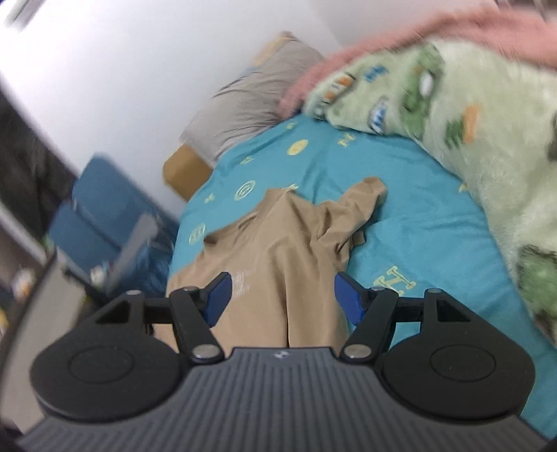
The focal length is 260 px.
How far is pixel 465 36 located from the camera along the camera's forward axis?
0.802ft

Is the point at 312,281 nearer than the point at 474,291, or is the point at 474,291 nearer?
the point at 474,291

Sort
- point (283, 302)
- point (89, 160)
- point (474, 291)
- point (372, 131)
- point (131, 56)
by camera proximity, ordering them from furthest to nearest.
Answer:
1. point (89, 160)
2. point (131, 56)
3. point (372, 131)
4. point (283, 302)
5. point (474, 291)

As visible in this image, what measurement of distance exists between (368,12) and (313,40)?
41.1 cm

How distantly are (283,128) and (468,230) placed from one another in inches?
29.11

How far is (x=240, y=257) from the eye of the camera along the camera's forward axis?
1.545 feet

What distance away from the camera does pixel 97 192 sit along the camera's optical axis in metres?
1.16

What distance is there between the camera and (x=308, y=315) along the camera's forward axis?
29.9 cm

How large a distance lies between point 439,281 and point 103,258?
1665 mm

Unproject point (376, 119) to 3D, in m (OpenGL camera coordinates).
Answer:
(0.191, 0.197, -0.477)

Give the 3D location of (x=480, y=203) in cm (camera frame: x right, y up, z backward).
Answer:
(21.4, 1.4, -22.1)

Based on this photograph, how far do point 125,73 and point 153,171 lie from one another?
0.54 m

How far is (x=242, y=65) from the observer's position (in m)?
1.05

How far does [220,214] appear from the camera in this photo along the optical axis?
2.396ft

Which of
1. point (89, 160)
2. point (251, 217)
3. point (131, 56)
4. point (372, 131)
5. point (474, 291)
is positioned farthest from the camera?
point (89, 160)

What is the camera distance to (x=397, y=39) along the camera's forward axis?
439mm

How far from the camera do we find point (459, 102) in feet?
0.72

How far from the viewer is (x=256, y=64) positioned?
0.98 metres

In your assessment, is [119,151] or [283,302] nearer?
[283,302]

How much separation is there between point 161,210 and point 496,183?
4.744 feet

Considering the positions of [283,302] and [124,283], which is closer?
[283,302]

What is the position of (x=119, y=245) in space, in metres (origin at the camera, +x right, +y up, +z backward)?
(-0.981, -0.177, -1.327)

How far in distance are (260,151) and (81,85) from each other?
105.3cm
